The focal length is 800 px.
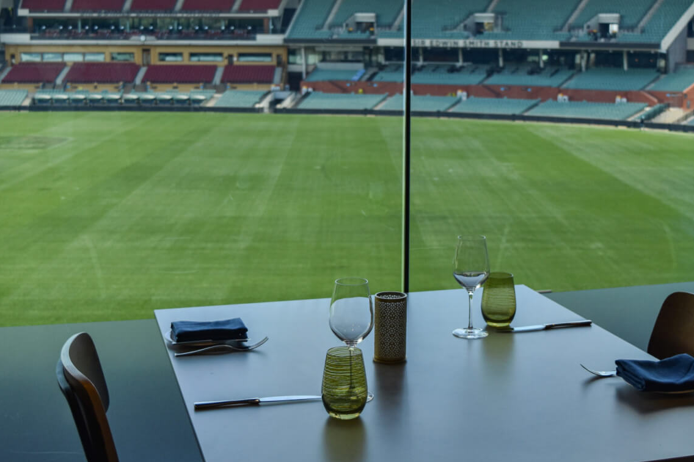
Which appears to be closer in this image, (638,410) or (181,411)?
(638,410)

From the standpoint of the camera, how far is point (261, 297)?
4128 mm

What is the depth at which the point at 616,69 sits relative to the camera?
25.0 feet

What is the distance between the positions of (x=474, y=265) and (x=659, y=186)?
305cm

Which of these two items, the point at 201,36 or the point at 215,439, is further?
the point at 201,36

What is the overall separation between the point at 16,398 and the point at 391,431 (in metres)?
1.59

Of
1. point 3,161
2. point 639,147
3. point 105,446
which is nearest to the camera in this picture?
point 105,446

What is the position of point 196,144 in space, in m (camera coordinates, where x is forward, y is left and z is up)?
(4.22, 0.79, 0.45)

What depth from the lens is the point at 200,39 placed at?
4.93m

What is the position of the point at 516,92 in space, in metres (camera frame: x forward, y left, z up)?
(5.16, -1.11, 0.91)

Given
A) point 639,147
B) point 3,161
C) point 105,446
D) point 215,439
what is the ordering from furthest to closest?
point 639,147, point 3,161, point 105,446, point 215,439

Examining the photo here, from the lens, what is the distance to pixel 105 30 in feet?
12.1

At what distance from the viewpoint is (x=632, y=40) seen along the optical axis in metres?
7.18

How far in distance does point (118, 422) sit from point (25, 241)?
5.07ft

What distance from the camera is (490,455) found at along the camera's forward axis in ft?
3.92

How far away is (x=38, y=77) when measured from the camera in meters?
3.44

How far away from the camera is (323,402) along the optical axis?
1328 millimetres

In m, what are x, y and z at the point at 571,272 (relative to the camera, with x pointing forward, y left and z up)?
(4.84, -1.37, -0.25)

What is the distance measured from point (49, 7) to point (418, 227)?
1958mm

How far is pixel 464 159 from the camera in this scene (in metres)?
4.64

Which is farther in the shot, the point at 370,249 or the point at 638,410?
the point at 370,249

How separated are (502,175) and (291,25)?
7.34 ft

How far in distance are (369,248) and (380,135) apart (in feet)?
1.84
